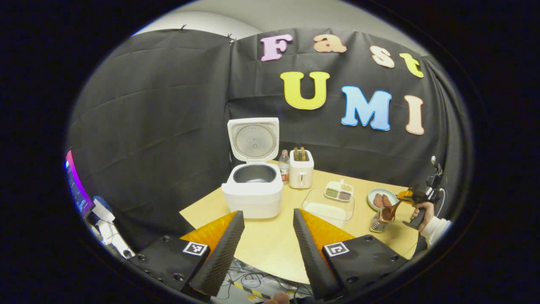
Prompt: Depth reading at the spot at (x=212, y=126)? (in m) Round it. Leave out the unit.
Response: 1.13

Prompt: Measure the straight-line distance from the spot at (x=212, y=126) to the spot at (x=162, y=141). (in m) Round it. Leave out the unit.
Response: 0.50

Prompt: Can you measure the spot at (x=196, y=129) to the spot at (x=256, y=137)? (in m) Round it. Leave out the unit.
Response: 0.61

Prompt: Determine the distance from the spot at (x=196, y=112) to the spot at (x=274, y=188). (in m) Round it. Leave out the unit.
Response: 0.93

